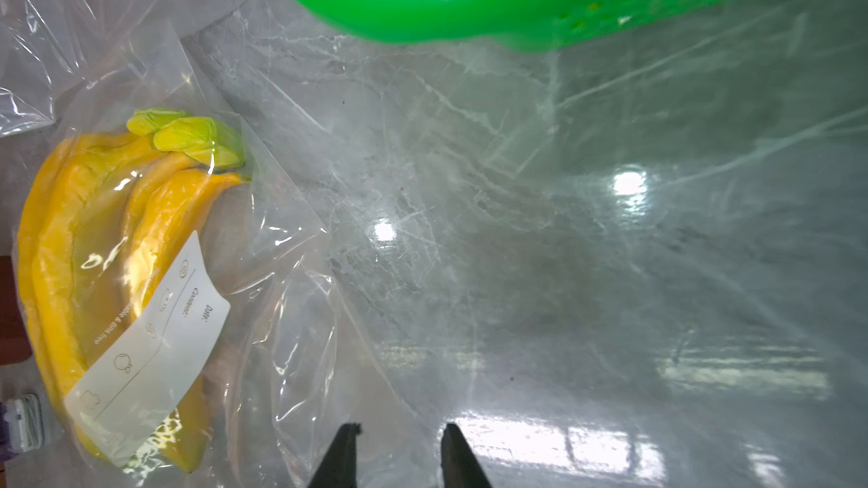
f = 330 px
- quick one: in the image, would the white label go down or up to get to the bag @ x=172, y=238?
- Up.
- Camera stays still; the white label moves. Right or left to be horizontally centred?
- Right.
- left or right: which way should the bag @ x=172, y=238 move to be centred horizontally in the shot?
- Right.
